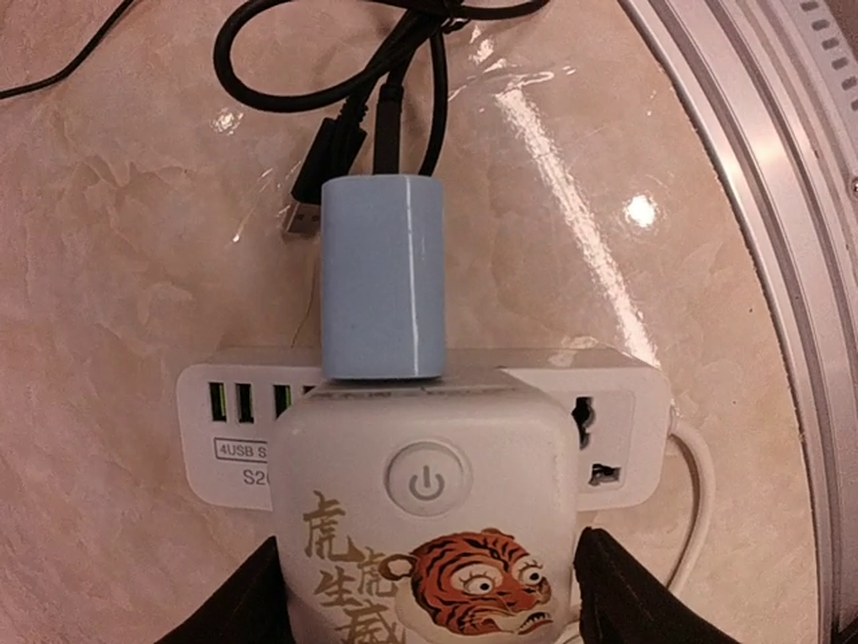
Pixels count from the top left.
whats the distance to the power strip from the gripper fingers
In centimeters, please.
Approx. 7.8 centimetres
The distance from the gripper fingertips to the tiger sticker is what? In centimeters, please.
Approx. 2.3 centimetres
